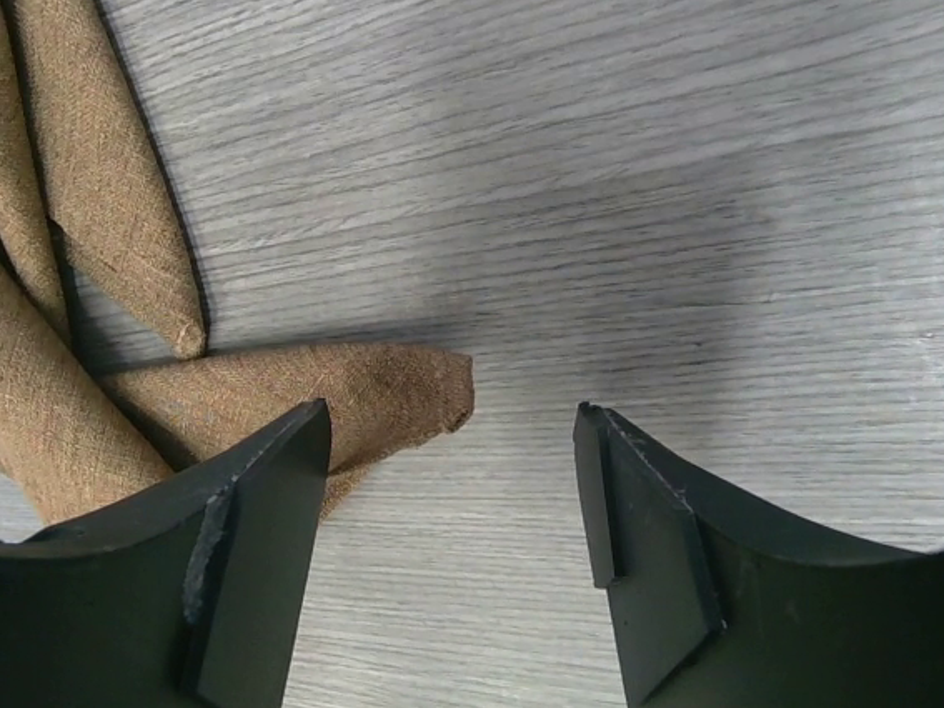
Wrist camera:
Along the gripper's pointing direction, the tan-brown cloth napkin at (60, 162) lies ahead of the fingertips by 3.1 in.
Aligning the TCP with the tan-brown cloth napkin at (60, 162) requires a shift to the left.
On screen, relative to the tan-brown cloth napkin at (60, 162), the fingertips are lower.
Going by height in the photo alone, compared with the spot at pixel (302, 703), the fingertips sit higher.
